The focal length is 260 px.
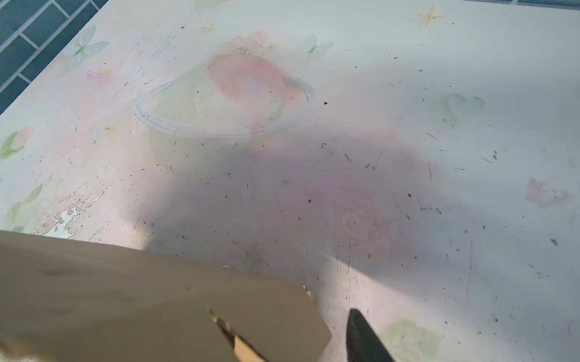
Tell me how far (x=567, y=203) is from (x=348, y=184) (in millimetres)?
178

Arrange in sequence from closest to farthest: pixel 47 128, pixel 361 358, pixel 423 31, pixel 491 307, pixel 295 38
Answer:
pixel 361 358 → pixel 491 307 → pixel 423 31 → pixel 295 38 → pixel 47 128

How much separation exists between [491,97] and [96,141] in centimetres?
51.6

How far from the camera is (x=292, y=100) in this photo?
335mm

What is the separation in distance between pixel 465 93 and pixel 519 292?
18.6cm

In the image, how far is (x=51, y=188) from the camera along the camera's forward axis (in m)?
0.376

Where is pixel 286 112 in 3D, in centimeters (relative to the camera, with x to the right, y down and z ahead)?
(-0.4, -8.0, 32.9)

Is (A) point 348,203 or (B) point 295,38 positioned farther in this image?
(B) point 295,38

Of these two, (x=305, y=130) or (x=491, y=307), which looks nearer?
(x=491, y=307)

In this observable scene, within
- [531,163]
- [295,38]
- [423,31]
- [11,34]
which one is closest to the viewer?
[531,163]

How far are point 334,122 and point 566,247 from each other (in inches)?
8.70

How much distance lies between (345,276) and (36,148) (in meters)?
0.517

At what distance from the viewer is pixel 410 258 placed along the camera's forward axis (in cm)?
23.3

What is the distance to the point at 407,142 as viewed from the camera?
27.6 centimetres

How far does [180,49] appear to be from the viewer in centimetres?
43.7

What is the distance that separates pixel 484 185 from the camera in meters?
0.243

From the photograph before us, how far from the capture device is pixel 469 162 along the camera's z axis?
0.832 ft

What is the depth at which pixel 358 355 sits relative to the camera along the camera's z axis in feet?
0.251

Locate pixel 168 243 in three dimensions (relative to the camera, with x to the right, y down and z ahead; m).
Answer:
(-0.135, 0.066, 0.294)

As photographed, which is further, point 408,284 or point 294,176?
point 294,176

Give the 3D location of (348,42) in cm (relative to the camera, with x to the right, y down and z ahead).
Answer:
(8.0, -17.4, 35.1)

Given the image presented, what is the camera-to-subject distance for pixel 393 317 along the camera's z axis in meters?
0.219

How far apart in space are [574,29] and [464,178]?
0.209 meters
